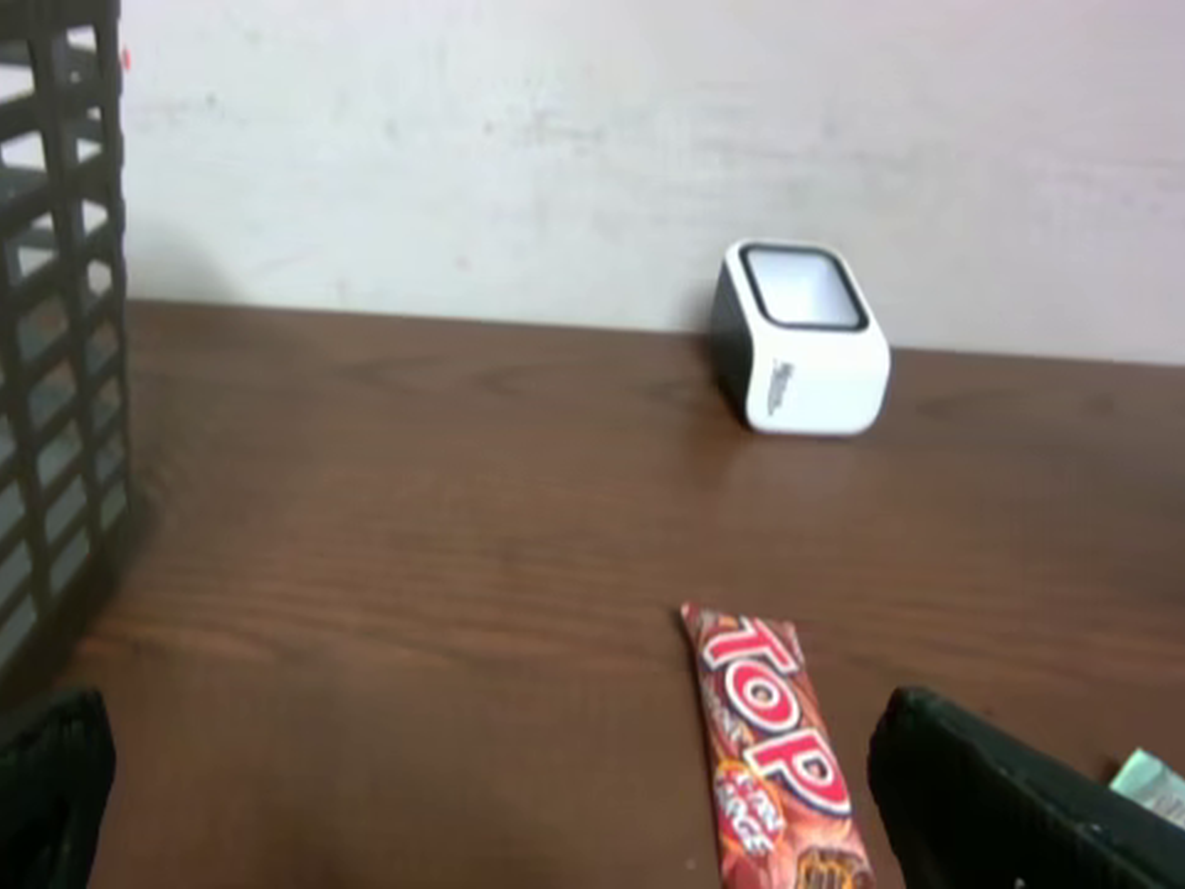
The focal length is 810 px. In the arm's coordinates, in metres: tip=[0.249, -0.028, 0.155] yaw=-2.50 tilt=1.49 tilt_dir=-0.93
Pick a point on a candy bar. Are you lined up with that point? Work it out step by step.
Candy bar: at (791, 848)
Spot straight below the gripper: below the picture
Offset right in the picture ≈ 0.110 m
Offset up in the picture ≈ 0.085 m
Picture right, in the arm's axes = (cos(yaw), sin(yaw)) = (cos(-2.50), sin(-2.50)) = (-0.801, -0.598)
Picture up, in the arm's axes = (-sin(yaw), cos(yaw)) = (0.598, -0.801)
Move = offset right × picture right + offset up × picture up = 0.110 × (-0.801, -0.598) + 0.085 × (0.598, -0.801) = (-0.037, -0.134) m
Target = tip + move = (0.249, -0.028) + (-0.037, -0.134) = (0.212, -0.162) m
Length of the move = √((-0.037)² + (-0.134)²) = 0.139 m
Lined up (within 0.02 m)? 0.139 ≥ 0.02, so no
